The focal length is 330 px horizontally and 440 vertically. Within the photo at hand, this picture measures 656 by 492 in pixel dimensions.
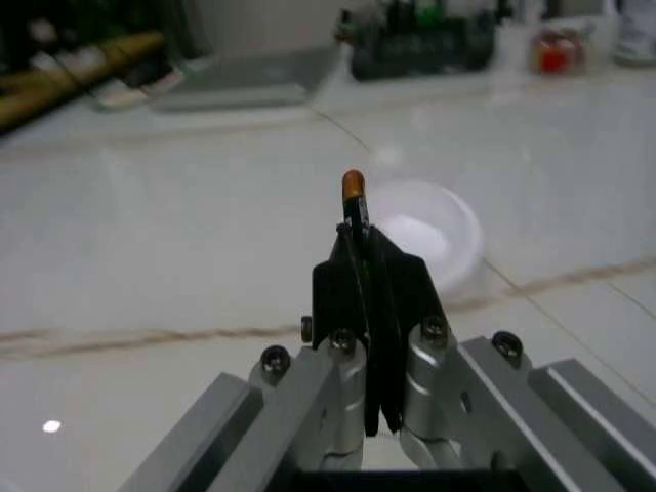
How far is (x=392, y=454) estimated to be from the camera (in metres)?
0.16

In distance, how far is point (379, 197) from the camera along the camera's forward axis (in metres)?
0.33

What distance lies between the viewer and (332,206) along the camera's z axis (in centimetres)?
34.5

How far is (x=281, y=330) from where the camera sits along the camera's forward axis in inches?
9.66
